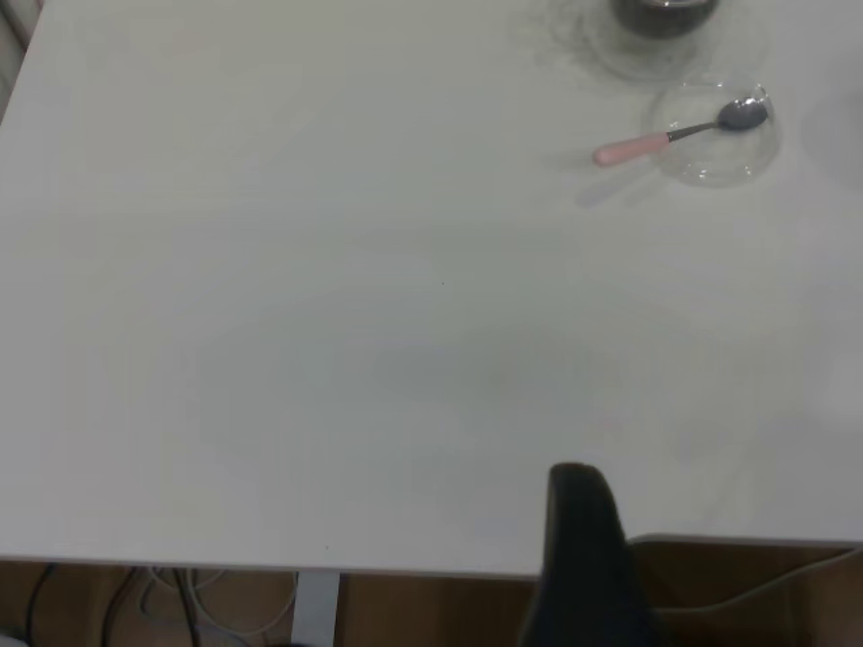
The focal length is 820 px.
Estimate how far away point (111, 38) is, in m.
0.632
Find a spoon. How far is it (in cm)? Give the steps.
Location: (742, 115)
Edges: (596, 163), (765, 107)
Apparent size = sqrt((765 - 596)**2 + (163 - 107)**2) = 178 px
True size ~ 12.4 cm
Distance from the camera = focal length * true size / apparent size = 820 * 12.4 / 178 = 57.1 cm
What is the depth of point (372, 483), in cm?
48.1
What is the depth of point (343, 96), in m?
0.598
